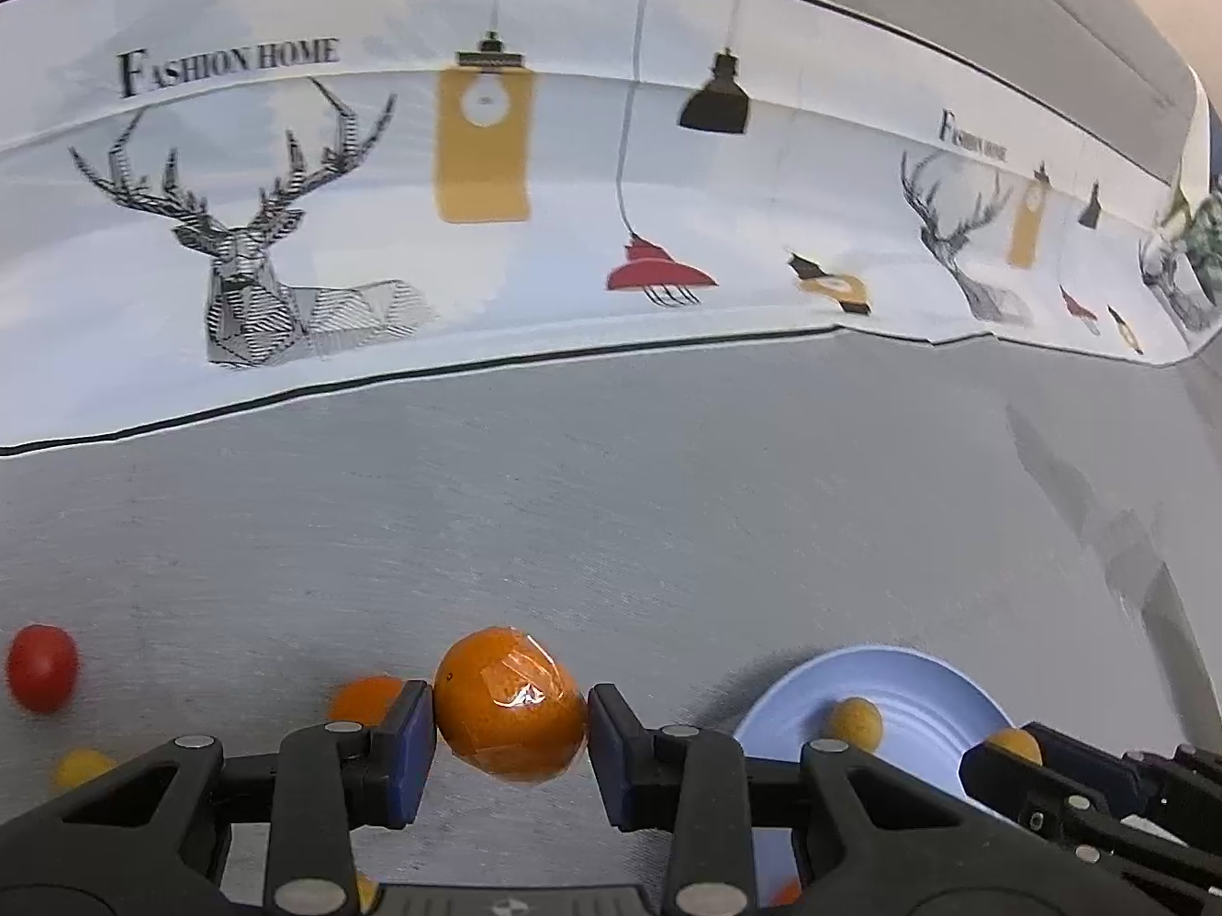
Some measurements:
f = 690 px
**Please check if the yellow-brown round fruit at x=510, y=709's width goes beyond 50 millimeters.
A: No
B: Yes**
A

**In terms of distance to the camera, which is greater: the light blue plate or the yellow-brown round fruit at x=510, y=709?
A: the light blue plate
B: the yellow-brown round fruit**
A

**Give me the range from the camera to the small orange fruit at x=362, y=700.
A: 229 millimeters
B: 475 millimeters**
A

